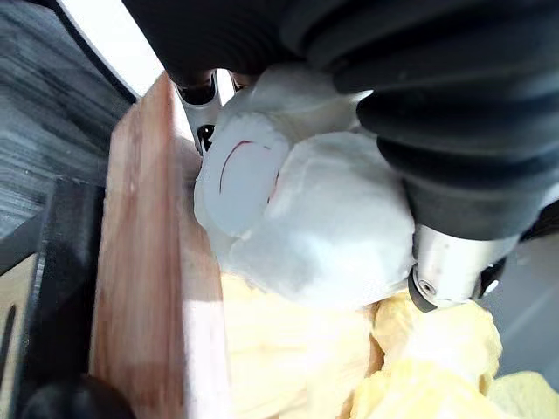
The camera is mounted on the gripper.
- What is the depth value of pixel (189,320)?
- 8.8cm
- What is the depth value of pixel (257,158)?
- 7.8cm
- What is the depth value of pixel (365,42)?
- 4.6cm
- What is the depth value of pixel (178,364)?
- 8.2cm
